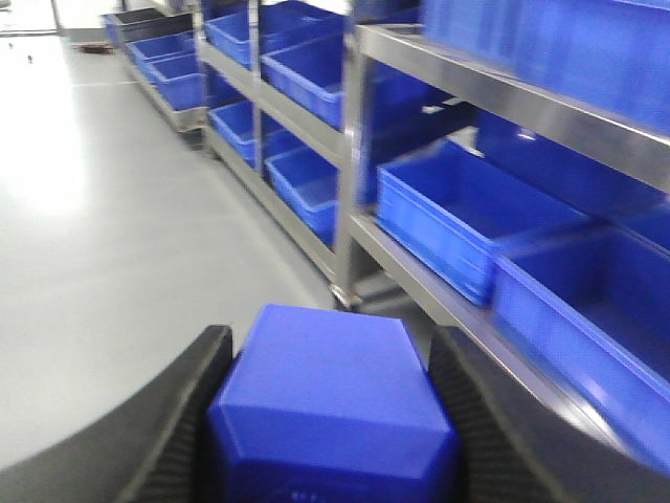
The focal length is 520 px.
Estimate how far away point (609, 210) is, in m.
1.19
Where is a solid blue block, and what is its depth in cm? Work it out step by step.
Location: (327, 413)
Endpoints: (211, 403), (439, 403)
Size in pixels = 439 - 211 = 228 px
Physical size: about 4.3 cm
Distance = focal length * physical size / size in pixels = 520 * 4.3 / 228 = 9.8 cm
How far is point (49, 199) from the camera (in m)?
2.19
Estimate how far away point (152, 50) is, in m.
3.22
